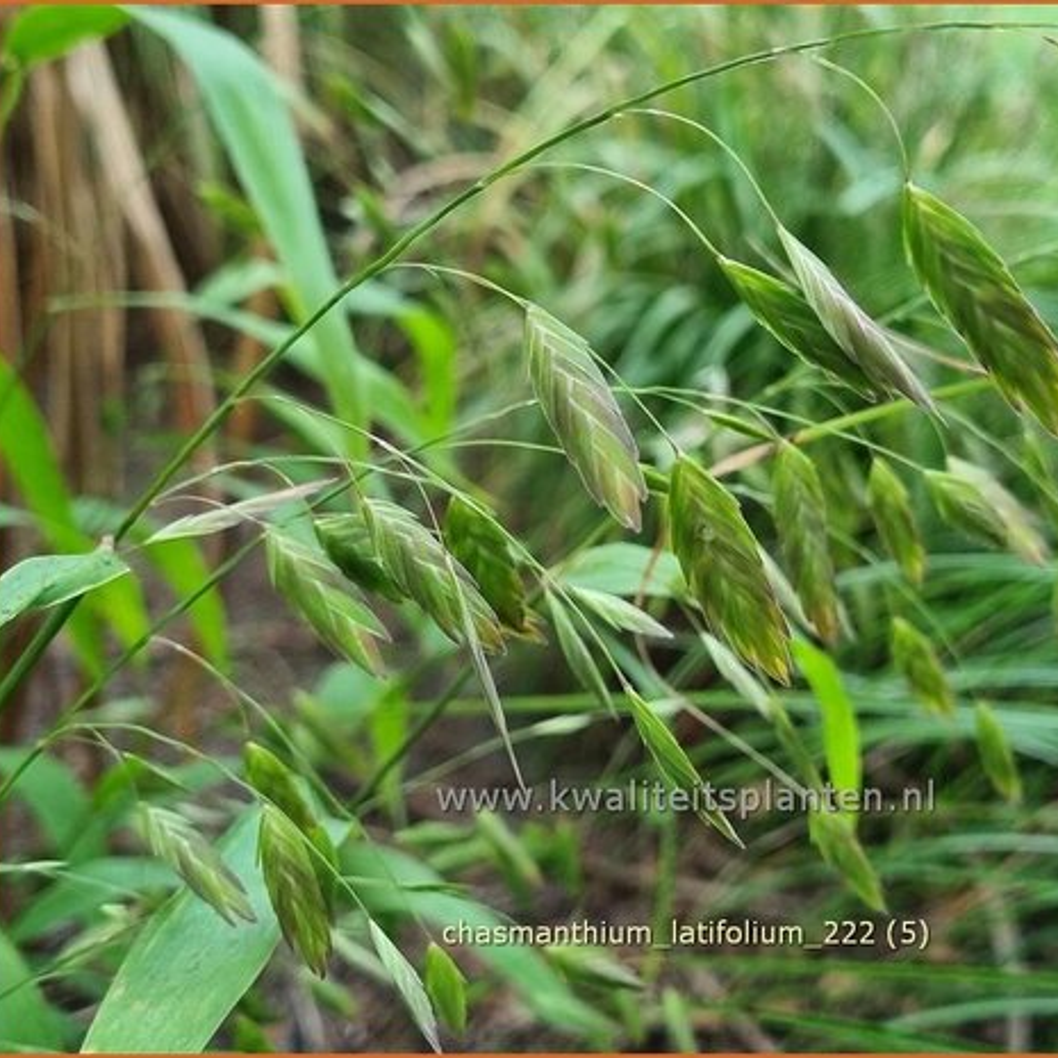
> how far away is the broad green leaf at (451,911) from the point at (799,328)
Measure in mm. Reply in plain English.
Roughly 126 millimeters.
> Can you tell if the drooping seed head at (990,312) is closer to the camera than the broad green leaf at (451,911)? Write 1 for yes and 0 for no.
1
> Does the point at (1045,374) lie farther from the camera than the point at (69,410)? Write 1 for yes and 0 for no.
0
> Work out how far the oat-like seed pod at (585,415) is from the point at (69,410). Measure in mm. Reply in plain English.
That's roughly 281 millimeters.
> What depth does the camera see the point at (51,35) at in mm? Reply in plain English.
It's roughly 334 millimeters from the lens.
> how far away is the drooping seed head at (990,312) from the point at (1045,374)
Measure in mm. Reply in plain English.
About 8 millimeters apart.
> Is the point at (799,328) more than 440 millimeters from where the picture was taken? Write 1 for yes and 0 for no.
0
